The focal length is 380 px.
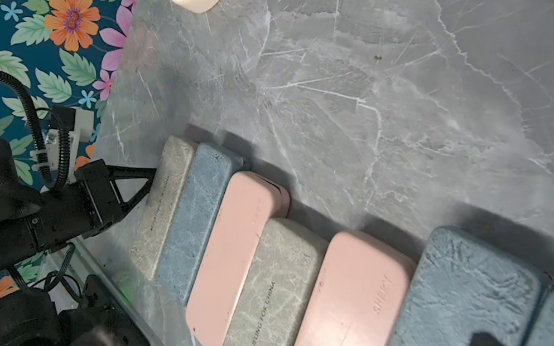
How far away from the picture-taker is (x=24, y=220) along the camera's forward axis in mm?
374

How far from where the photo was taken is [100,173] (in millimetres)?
422

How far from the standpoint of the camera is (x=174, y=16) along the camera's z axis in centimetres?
57.9

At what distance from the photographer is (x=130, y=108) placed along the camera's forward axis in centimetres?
62.5

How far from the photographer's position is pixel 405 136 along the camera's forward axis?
0.305 meters

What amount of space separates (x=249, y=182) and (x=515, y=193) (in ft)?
0.720

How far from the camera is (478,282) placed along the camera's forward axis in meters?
0.232

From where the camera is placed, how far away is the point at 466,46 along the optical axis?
282 mm

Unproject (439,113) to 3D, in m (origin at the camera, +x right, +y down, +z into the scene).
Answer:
(0.125, -0.043, 0.289)

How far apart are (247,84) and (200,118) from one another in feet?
0.297

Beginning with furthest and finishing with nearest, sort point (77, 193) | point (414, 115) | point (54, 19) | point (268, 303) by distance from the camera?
point (54, 19) → point (77, 193) → point (268, 303) → point (414, 115)

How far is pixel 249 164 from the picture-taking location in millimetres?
417

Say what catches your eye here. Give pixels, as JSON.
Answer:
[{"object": "beige glasses case", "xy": [166, 201]}]

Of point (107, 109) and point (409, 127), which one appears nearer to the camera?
point (409, 127)

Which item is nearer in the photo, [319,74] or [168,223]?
[319,74]

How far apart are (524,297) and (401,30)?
208 millimetres

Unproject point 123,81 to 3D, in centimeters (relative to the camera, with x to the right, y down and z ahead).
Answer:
(-27.7, -15.7, 66.2)

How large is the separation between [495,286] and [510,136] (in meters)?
0.095
